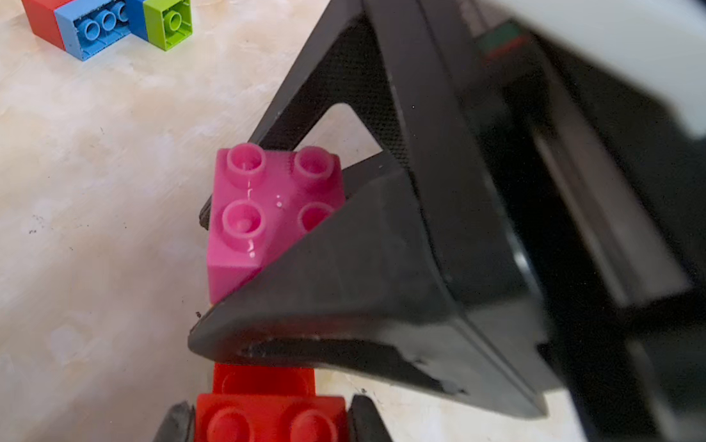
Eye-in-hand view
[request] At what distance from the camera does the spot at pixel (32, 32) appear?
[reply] 280 mm.
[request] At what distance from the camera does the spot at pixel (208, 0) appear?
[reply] 356 mm.
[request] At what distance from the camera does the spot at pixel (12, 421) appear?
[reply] 153 mm.
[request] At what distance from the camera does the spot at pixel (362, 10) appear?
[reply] 90 mm.
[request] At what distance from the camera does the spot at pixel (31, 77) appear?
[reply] 256 mm.
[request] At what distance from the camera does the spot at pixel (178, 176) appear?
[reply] 239 mm.
